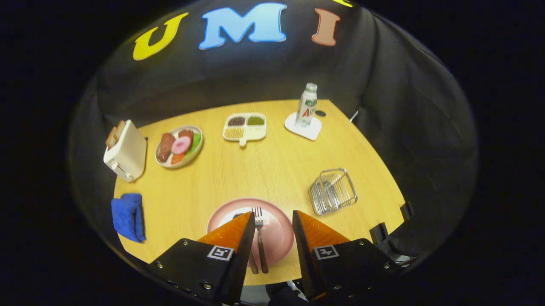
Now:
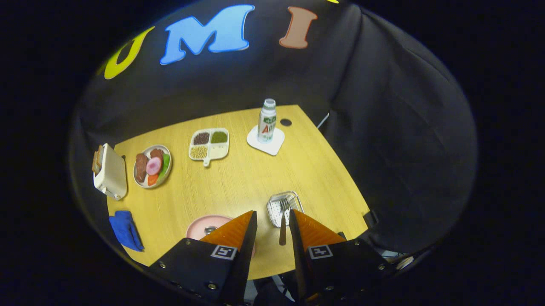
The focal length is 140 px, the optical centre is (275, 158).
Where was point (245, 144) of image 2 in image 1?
[283, 128]
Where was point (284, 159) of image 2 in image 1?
[323, 145]
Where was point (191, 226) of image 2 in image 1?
[217, 212]
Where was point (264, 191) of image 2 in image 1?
[305, 175]
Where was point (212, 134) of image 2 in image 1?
[248, 118]
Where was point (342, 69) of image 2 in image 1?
[368, 67]
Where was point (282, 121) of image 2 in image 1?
[316, 112]
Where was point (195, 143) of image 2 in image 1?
[230, 124]
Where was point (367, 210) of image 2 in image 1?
[403, 201]
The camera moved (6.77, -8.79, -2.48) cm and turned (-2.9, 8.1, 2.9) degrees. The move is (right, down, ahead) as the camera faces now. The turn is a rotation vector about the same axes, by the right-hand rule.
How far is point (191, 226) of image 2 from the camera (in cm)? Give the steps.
Same point in image 1: (217, 212)
Lens distortion: too large to triangulate
Depth ≈ 28.9 cm
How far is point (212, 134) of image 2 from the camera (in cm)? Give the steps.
Same point in image 1: (248, 118)
Lens distortion: too large to triangulate
Depth ≈ 53.1 cm
